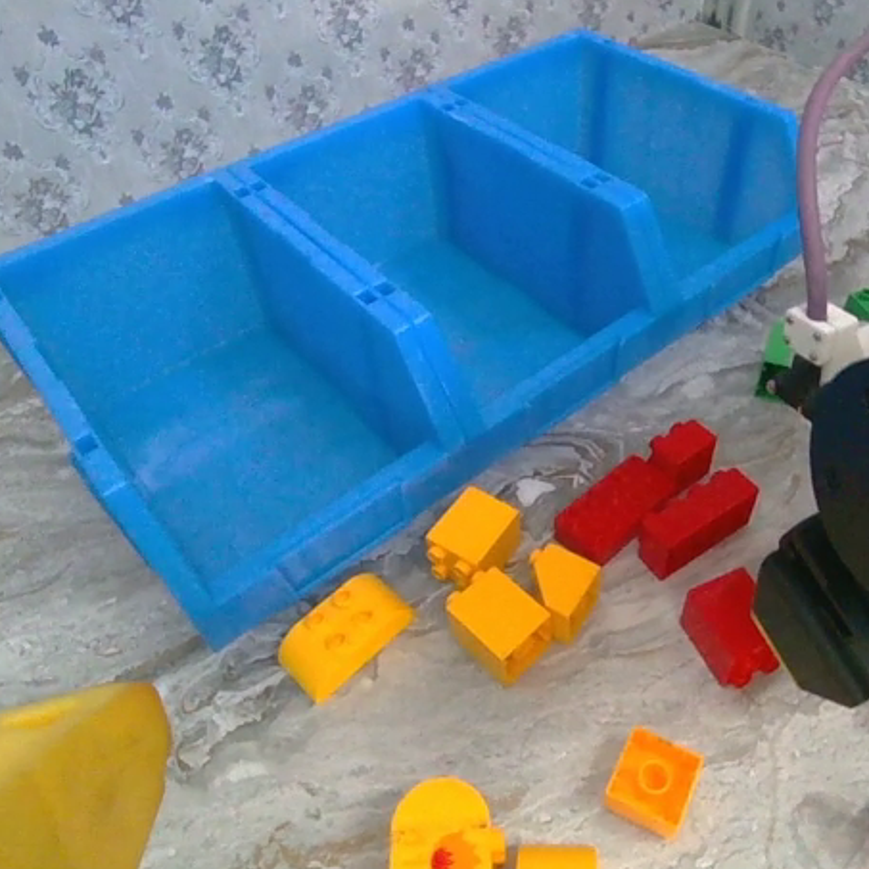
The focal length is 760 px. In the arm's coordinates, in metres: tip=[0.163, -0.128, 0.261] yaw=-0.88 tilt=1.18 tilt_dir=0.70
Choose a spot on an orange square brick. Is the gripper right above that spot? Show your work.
Orange square brick: at (649, 791)
Spot straight below the gripper: below the image
Error right in the image ≈ 0.039 m
Error up in the image ≈ 0.061 m
Image right, in the arm's axes = (cos(yaw), sin(yaw)) = (cos(-0.88), sin(-0.88)) = (0.637, -0.771)
Image up, in the arm's axes = (-sin(yaw), cos(yaw)) = (0.771, 0.637)
Move = error right × image right + error up × image up = 0.039 × (0.637, -0.771) + 0.061 × (0.771, 0.637) = (0.072, 0.009) m
New position = tip + move = (0.163, -0.128) + (0.072, 0.009) = (0.235, -0.119) m
Distance to move = √(0.072² + 0.009²) = 0.073 m
Lined up (within 0.02 m)? 0.073 ≥ 0.02, so no
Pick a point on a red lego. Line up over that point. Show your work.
Red lego: at (697, 522)
Spot straight below the gripper: below the image
Error right in the image ≈ 0.074 m
Error up in the image ≈ 0.187 m
Image right, in the arm's axes = (cos(yaw), sin(yaw)) = (cos(-0.88), sin(-0.88)) = (0.637, -0.771)
Image up, in the arm's axes = (-sin(yaw), cos(yaw)) = (0.771, 0.637)
Move = error right × image right + error up × image up = 0.074 × (0.637, -0.771) + 0.187 × (0.771, 0.637) = (0.191, 0.062) m
New position = tip + move = (0.163, -0.128) + (0.191, 0.062) = (0.354, -0.066) m
Distance to move = √(0.191² + 0.062²) = 0.201 m
Lined up already (within 0.02 m)? 0.201 ≥ 0.02, so no
